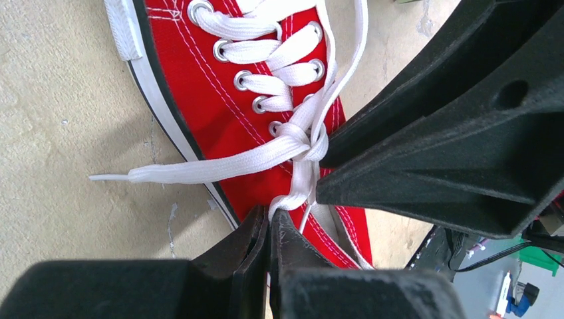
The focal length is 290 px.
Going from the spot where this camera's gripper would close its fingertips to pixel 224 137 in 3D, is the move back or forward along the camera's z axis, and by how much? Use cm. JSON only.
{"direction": "back", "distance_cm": 1.9}

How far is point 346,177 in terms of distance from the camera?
0.12 meters

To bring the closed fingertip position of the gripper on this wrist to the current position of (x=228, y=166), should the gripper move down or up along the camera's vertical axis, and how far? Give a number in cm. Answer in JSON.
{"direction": "up", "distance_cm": 2.3}

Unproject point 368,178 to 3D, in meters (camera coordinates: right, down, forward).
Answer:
(0.033, 0.006, 0.115)

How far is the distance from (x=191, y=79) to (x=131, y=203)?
0.217ft

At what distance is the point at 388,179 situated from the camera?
0.377 ft

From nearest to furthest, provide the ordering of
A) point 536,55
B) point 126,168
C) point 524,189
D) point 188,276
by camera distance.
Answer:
point 188,276
point 536,55
point 524,189
point 126,168

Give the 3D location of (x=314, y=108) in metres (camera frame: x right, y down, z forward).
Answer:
(0.012, -0.024, 0.128)

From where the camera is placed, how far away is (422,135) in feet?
0.33

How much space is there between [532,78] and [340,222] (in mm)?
110

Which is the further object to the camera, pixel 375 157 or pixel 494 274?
pixel 494 274

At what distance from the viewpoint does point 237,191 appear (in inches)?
5.45

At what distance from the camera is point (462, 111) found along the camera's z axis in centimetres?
8.9

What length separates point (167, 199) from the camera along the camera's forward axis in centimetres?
14.4

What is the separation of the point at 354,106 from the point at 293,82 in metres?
0.12

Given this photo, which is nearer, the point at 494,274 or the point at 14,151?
the point at 14,151

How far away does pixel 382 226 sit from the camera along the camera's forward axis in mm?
290

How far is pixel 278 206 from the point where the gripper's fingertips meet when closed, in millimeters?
19

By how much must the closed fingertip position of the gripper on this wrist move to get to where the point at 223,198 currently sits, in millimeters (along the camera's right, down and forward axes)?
(-24, -7, -6)

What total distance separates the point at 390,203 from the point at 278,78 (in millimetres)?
75

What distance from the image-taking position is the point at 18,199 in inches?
4.23

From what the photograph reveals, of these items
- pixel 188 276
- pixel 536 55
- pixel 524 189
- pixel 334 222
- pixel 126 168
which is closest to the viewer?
pixel 188 276

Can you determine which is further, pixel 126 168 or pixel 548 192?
pixel 126 168

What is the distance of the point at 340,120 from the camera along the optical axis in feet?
0.46

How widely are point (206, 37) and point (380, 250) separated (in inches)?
10.50

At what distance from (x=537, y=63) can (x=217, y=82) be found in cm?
10.6

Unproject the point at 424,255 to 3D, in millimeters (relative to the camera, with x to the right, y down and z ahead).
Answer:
(178, 120, 366)
